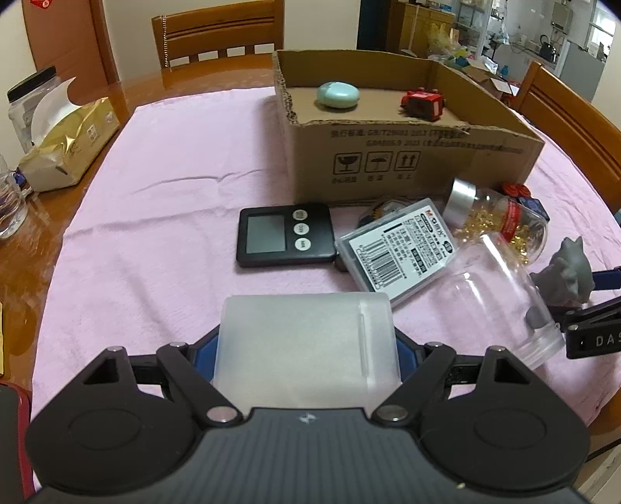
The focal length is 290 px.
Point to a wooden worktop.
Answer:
(47,209)

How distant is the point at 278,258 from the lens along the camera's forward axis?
19.0 centimetres

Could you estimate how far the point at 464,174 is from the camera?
0.217 metres

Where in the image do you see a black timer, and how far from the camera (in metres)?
(285,235), 0.201 metres

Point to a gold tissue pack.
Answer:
[66,147]

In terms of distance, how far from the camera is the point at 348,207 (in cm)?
22.9

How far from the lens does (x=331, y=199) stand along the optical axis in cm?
22.2

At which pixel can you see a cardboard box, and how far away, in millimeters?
(408, 155), 196 millimeters

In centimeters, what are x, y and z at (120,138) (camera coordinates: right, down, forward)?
(-25.1, -16.4, 30.3)

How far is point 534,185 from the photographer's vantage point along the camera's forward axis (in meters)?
0.274

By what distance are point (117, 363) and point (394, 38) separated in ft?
13.644

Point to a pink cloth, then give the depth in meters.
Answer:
(163, 186), 0.242 meters

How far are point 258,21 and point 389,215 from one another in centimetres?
80.6

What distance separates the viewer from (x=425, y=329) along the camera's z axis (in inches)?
6.72

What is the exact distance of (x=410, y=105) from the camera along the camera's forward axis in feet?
0.985

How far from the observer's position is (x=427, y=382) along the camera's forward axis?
0.233 ft

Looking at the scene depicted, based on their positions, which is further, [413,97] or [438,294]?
[413,97]

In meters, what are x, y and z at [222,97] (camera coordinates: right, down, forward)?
(-0.123, -0.237, 0.358)

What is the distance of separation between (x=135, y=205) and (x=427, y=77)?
43.9 centimetres

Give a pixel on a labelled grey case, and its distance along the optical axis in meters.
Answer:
(400, 252), 0.182 meters

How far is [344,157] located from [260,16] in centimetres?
77.0

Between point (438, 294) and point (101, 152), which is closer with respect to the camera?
point (438, 294)

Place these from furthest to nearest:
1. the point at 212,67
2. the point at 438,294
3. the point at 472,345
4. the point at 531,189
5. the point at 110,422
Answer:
1. the point at 212,67
2. the point at 531,189
3. the point at 438,294
4. the point at 472,345
5. the point at 110,422
